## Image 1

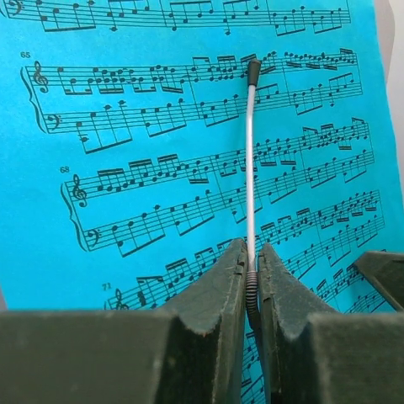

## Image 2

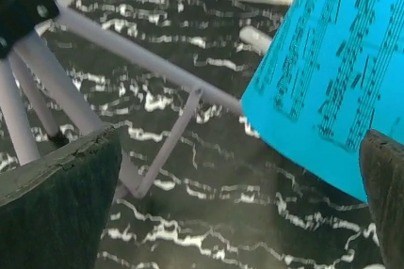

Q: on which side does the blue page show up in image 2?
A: Right.
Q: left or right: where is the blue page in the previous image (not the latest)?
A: Left.
